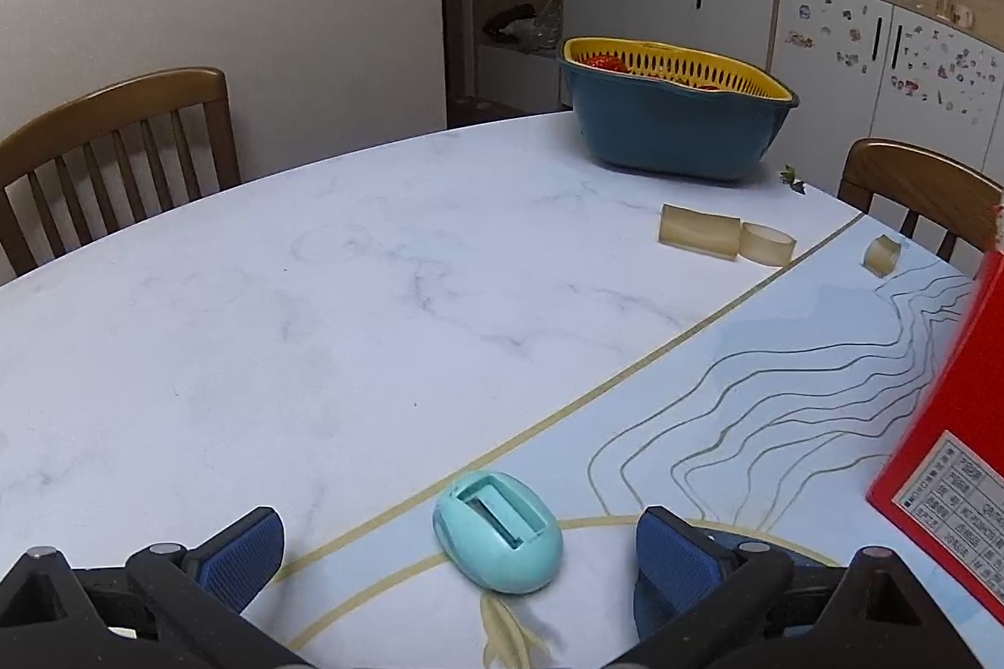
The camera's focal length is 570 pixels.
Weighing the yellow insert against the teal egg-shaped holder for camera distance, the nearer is the teal egg-shaped holder.
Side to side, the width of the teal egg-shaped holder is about 38 mm.
